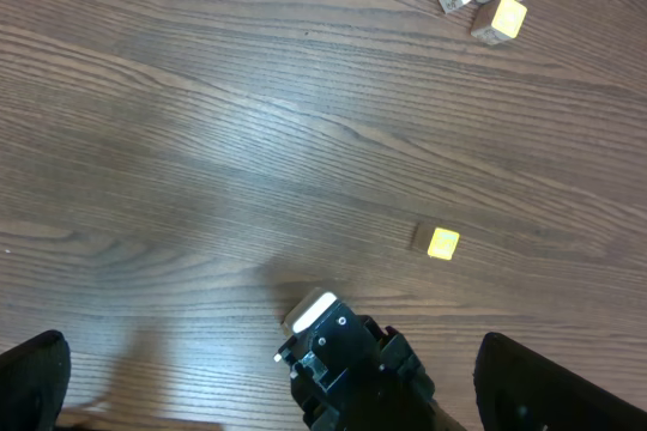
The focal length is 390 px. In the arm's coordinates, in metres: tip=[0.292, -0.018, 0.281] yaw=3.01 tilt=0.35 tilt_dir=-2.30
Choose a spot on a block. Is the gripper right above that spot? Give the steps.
Block: pixel (500, 17)
Spot straight below the gripper: (205, 200)
Offset right in the image ≈ 0.275 m
Offset up in the image ≈ 0.176 m
Image right, in the arm's axes = (cos(yaw), sin(yaw)) = (cos(3.01), sin(3.01)) = (-0.991, 0.131)
Image up, in the arm's axes = (-sin(yaw), cos(yaw)) = (-0.131, -0.991)
Move = offset right × image right + offset up × image up = 0.275 × (-0.991, 0.131) + 0.176 × (-0.131, -0.991) = (-0.296, -0.138) m
Target = tip + move = (0.292, -0.018) + (-0.296, -0.138) = (-0.004, -0.156) m
Length of the move = √((-0.296)² + (-0.138)²) = 0.327 m
Lined up (within 0.02 m)? 0.327 ≥ 0.02, so no
